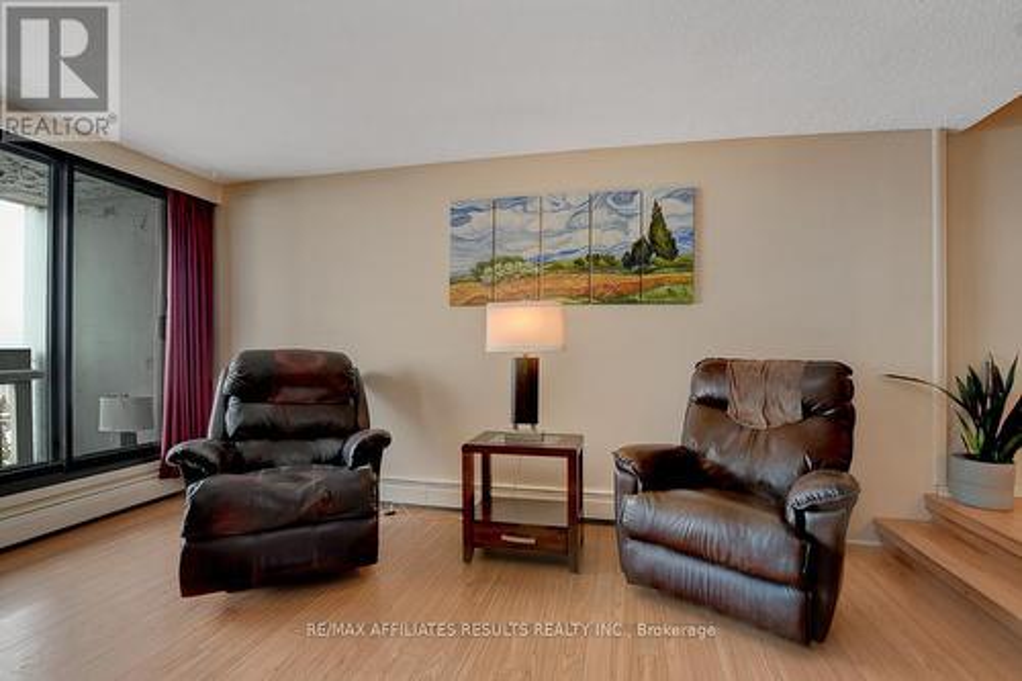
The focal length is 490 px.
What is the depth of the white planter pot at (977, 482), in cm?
245.9
